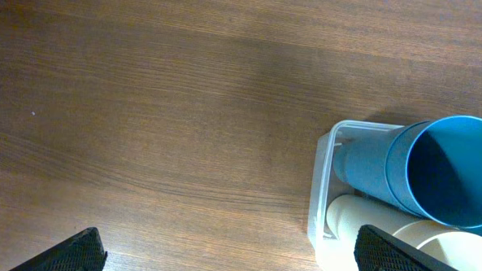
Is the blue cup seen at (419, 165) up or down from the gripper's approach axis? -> down
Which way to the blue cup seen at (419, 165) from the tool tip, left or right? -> right
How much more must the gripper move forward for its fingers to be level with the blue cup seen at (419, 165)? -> 177 mm
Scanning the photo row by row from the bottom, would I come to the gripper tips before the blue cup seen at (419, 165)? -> yes
